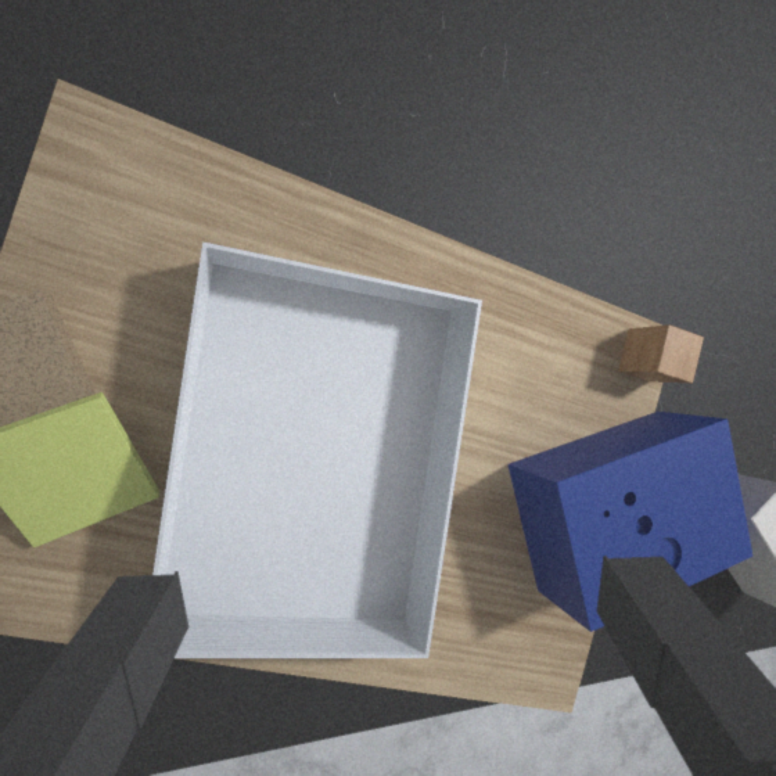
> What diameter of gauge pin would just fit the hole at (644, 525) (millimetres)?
13
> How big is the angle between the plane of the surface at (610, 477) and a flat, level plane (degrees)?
0
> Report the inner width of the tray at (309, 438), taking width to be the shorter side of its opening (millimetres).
161
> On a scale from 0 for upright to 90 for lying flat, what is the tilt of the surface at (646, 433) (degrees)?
0
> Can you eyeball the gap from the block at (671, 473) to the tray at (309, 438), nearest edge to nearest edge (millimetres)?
61
